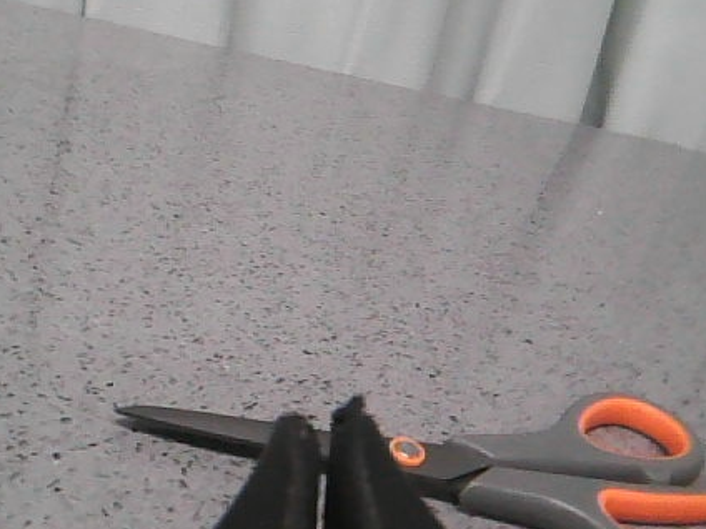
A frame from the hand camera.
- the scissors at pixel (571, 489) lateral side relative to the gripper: right
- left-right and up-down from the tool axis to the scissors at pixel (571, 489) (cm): right 7.1 and down 7.6
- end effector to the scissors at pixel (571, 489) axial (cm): 9.6
